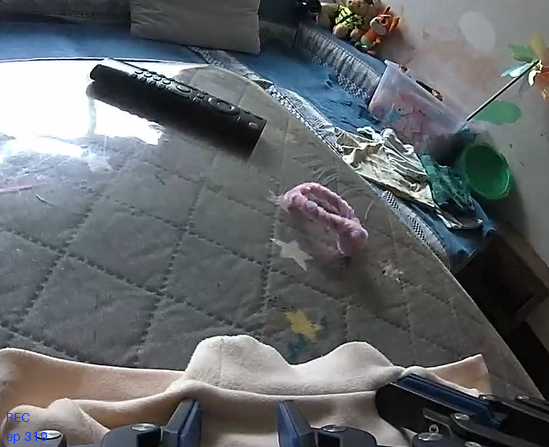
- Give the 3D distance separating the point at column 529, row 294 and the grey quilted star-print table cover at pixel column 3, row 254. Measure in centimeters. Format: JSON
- {"answer_cm": 172.1}
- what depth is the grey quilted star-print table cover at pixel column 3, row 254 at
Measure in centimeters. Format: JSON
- {"answer_cm": 18.7}
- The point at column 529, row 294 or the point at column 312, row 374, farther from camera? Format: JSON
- {"answer": "point at column 529, row 294"}
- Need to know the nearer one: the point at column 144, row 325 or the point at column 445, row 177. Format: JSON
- {"answer": "point at column 144, row 325"}
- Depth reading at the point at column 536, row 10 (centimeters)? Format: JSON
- {"answer_cm": 142.4}
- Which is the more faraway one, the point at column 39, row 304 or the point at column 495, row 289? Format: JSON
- {"answer": "point at column 495, row 289"}
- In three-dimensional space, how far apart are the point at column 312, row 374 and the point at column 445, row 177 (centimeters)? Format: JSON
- {"answer_cm": 138.9}
